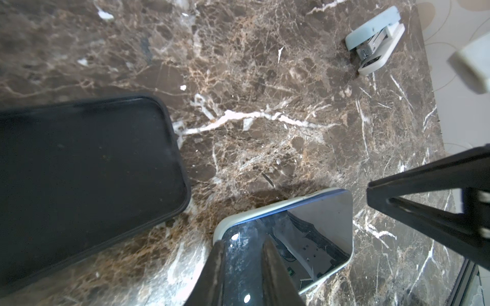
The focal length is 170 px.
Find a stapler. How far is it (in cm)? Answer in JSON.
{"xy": [373, 39], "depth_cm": 20.8}
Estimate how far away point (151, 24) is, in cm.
11.6
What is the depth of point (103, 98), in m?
0.099
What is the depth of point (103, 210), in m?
0.096
